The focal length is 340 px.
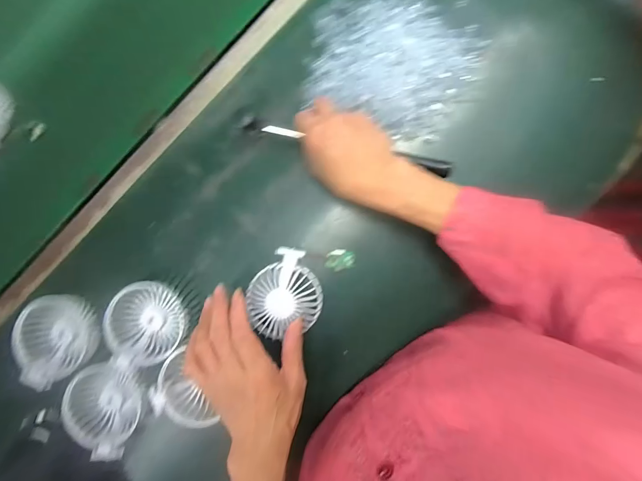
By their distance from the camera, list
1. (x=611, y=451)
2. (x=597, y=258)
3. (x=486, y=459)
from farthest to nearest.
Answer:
(x=597, y=258)
(x=486, y=459)
(x=611, y=451)

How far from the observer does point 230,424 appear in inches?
12.54

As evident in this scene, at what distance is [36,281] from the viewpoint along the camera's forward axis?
42.4 centimetres

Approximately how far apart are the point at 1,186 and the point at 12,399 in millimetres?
376

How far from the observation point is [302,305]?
0.383 m

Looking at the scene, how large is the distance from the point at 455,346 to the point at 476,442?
0.097m

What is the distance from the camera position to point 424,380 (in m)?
0.306

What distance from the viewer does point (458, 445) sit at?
24.3 cm

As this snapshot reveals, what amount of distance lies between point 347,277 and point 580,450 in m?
0.256

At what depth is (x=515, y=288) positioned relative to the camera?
0.304 meters

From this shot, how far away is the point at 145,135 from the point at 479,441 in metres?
0.464

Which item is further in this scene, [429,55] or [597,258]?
[429,55]

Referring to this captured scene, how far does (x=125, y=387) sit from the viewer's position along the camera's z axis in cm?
40.6

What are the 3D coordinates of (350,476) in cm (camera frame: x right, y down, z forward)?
(2.4, 19.7, 28.4)

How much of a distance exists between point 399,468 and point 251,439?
13.8 centimetres

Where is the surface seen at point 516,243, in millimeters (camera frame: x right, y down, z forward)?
(170, 2, 296)

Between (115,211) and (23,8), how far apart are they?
393 mm

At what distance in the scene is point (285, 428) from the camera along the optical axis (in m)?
0.319

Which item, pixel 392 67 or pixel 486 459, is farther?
pixel 392 67

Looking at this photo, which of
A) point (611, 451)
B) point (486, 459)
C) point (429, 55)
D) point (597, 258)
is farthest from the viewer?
point (429, 55)

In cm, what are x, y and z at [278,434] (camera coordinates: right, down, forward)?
(-3.9, 18.1, 31.6)

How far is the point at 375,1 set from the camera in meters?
0.401

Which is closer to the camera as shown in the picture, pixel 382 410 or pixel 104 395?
pixel 382 410
